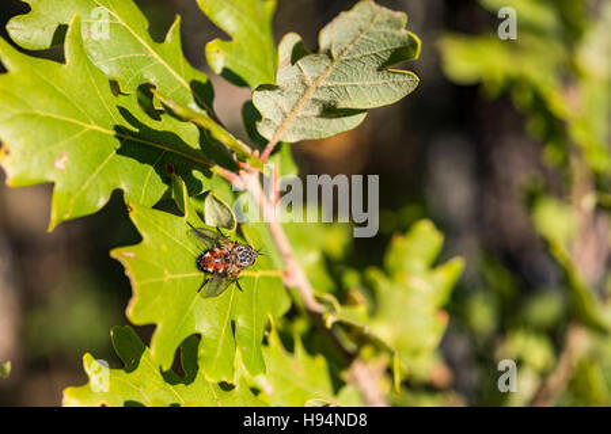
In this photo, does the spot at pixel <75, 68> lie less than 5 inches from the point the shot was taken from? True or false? False.
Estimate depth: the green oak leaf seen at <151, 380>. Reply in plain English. Somewhere near 6.6 inches.
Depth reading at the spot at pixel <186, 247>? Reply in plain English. I'd say 6.4 inches.
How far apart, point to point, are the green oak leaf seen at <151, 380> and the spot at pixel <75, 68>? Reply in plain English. Looks like 2.5 inches.
